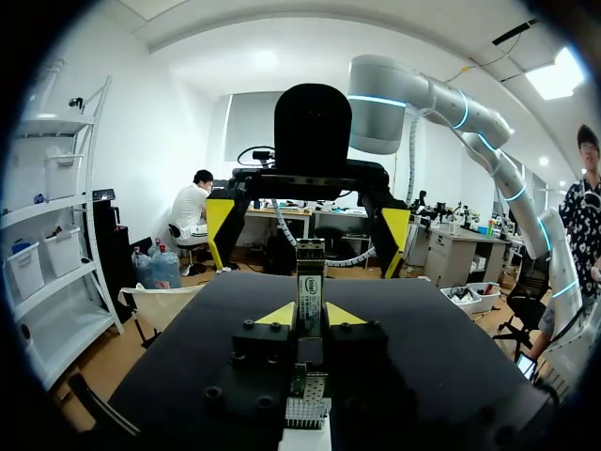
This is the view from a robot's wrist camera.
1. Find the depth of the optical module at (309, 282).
4.0 in
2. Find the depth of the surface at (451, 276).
60.2 in
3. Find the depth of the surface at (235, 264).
96.3 in
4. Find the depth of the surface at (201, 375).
7.9 in
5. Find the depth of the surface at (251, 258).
105.8 in
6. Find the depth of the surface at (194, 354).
9.4 in
